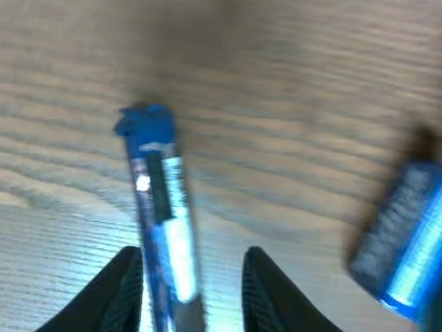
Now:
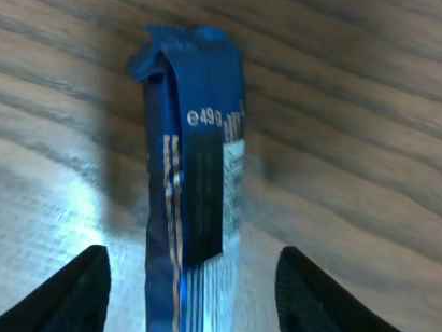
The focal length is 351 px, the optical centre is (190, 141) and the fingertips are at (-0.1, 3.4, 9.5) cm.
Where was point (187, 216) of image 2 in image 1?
[153, 199]
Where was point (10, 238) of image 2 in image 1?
[62, 243]
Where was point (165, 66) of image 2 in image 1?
[131, 126]
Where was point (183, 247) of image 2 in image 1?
[154, 217]
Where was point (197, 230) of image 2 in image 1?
[159, 203]
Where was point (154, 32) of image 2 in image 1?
[125, 112]
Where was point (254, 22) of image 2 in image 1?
[178, 98]
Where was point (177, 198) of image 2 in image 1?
[148, 191]
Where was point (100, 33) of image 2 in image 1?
[101, 118]
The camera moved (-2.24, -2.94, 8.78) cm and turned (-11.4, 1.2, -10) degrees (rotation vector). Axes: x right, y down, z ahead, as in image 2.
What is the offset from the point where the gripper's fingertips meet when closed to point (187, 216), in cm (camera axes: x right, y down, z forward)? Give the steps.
Match in image 1: (153, 199)
Lens distortion: small
With the camera's turn undone = (153, 199) rotated by (11.4, -1.2, 10) degrees = (143, 121)
Disparity in y = 121 - 216 = -95 px
Pixels from centre = 121 - 141 = -20 px
Depth = (focal length * move down - pixels from centre * move ahead) / disparity = (351 * (-2.94) - (-20) * 8.78) / (-95) = (-1031.94 - (-175.6)) / (-95) = -856.34 / (-95) = 9.0 cm
Right of the camera = (x - centre x) * depth / focal length = (187 - 190) * 9.0 / 351 = -0.1 cm
Down from the camera = (y - centre y) * depth / focal length = (216 - 141) * 9.0 / 351 = 1.9 cm
From the fingertips = (right, down, depth) - fingertips = (-0.1, 1.9, 9.0) - (-0.1, 3.4, 9.5) = (0.0, -1.5, -0.5) cm
Would closing now pinch that exact spot? maybe
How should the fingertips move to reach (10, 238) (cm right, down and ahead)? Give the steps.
Match in image 1: (62, 243)
Lens distortion: small
With the camera's turn undone = (62, 243) rotated by (11.4, -1.2, 10) degrees = (48, 148)
Disparity in y = 148 - 238 = -90 px
Pixels from centre = 148 - 141 = 7 px
Depth = (focal length * move down - pixels from centre * move ahead) / disparity = (351 * (-2.94) - 7 * 8.78) / (-90) = (-1031.94 - 61.46) / (-90) = -1093.4 / (-90) = 12.1 cm
Right of the camera = (x - centre x) * depth / focal length = (10 - 190) * 12.1 / 351 = -6.2 cm
Down from the camera = (y - centre y) * depth / focal length = (238 - 141) * 12.1 / 351 = 3.3 cm
From the fingertips = (right, down, depth) - fingertips = (-6.2, 3.3, 12.1) - (-0.1, 3.4, 9.5) = (-6.1, -0.1, 2.6) cm
Would closing now pinch that exact spot? no
